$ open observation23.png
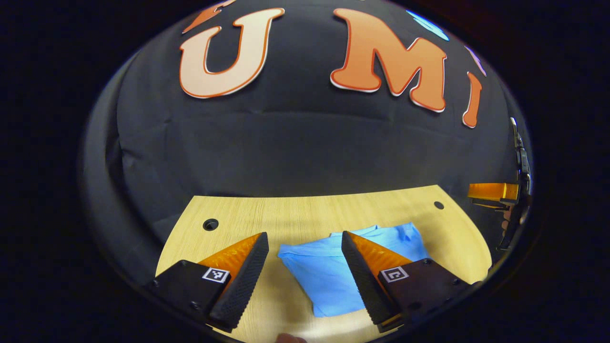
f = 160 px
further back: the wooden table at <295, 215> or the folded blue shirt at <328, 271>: The wooden table
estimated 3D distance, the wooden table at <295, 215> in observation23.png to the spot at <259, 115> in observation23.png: 13 in
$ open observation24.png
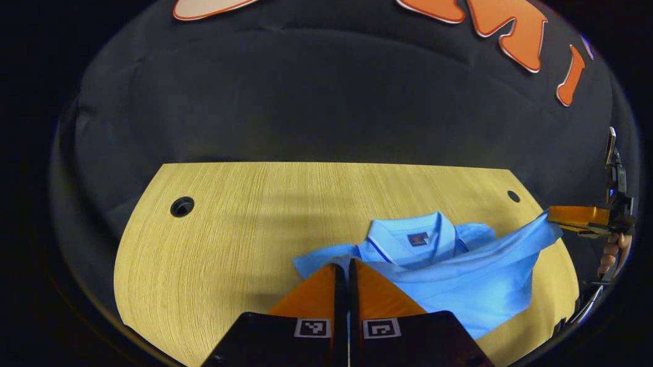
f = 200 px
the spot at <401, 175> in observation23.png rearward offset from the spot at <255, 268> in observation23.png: 15 in
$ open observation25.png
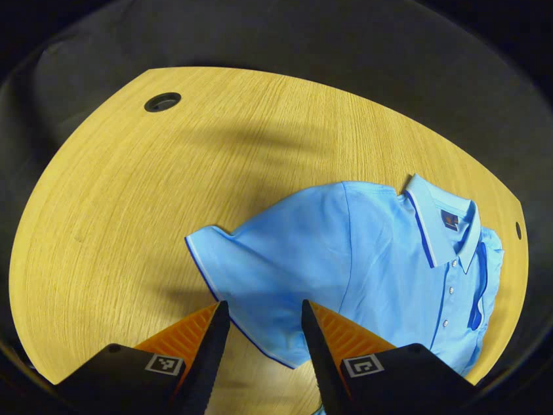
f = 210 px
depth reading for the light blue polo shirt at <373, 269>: 7 in
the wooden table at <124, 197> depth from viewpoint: 7 in
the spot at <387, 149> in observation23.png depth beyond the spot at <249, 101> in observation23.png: 4 in
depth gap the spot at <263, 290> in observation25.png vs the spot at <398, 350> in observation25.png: 4 in
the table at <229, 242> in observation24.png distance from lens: 11 in
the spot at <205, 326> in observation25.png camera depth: 4 in
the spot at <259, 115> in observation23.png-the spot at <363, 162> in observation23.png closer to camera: The spot at <259, 115> in observation23.png
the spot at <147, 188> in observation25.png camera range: 7 in
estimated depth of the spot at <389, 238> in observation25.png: 7 in
